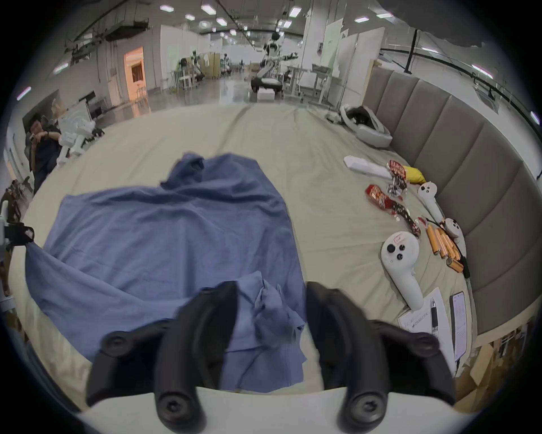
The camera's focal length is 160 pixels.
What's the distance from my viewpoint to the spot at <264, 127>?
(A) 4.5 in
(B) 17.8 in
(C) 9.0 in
(B) 17.8 in
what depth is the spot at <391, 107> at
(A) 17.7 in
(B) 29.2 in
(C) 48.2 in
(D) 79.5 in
(A) 17.7 in
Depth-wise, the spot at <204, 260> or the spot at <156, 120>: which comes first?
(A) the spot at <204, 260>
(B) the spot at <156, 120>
(A) the spot at <204, 260>
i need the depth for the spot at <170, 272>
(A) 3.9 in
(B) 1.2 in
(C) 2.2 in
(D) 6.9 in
(D) 6.9 in
